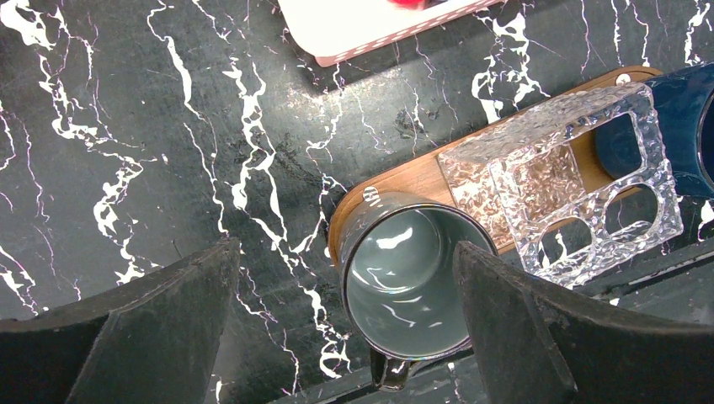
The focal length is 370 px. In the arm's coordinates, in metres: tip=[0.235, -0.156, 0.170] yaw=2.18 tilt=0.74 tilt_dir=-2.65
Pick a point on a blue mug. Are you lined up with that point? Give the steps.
Blue mug: at (683, 88)
Spot straight below the gripper: (327, 201)
Error right in the picture ≈ 0.210 m
Error up in the picture ≈ 0.078 m
Picture right, in the arm's axes = (cos(yaw), sin(yaw)) = (cos(2.18), sin(2.18)) = (-0.572, 0.820)
Picture up, in the arm's axes = (-sin(yaw), cos(yaw)) = (-0.820, -0.572)
Move = error right × picture right + error up × picture up = 0.210 × (-0.572, 0.820) + 0.078 × (-0.820, -0.572) = (-0.184, 0.128) m
Goal = tip + move = (0.235, -0.156) + (-0.184, 0.128) = (0.051, -0.028) m
Distance to move = √((-0.184)² + 0.128²) = 0.224 m
Lined up (within 0.02 m)? 0.224 ≥ 0.02, so no
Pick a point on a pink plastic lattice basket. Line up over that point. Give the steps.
Pink plastic lattice basket: at (340, 29)
Spot straight below the gripper: (327, 201)
Error right in the picture ≈ 0.011 m
Error up in the picture ≈ 0.133 m
Picture right, in the arm's axes = (cos(yaw), sin(yaw)) = (cos(2.18), sin(2.18)) = (-0.572, 0.820)
Picture up, in the arm's axes = (-sin(yaw), cos(yaw)) = (-0.820, -0.572)
Move = error right × picture right + error up × picture up = 0.011 × (-0.572, 0.820) + 0.133 × (-0.820, -0.572) = (-0.115, -0.067) m
Goal = tip + move = (0.235, -0.156) + (-0.115, -0.067) = (0.120, -0.223) m
Distance to move = √((-0.115)² + (-0.067)²) = 0.133 m
Lined up before the move (within 0.02 m)? 0.133 ≥ 0.02, so no
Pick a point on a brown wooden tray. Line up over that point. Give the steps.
Brown wooden tray: at (415, 177)
Spot straight below the gripper: (327, 201)
Error right in the picture ≈ 0.066 m
Error up in the picture ≈ 0.021 m
Picture right, in the arm's axes = (cos(yaw), sin(yaw)) = (cos(2.18), sin(2.18)) = (-0.572, 0.820)
Picture up, in the arm's axes = (-sin(yaw), cos(yaw)) = (-0.820, -0.572)
Move = error right × picture right + error up × picture up = 0.066 × (-0.572, 0.820) + 0.021 × (-0.820, -0.572) = (-0.055, 0.042) m
Goal = tip + move = (0.235, -0.156) + (-0.055, 0.042) = (0.180, -0.114) m
Distance to move = √((-0.055)² + 0.042²) = 0.069 m
Lined up before the move (within 0.02 m)? 0.069 ≥ 0.02, so no
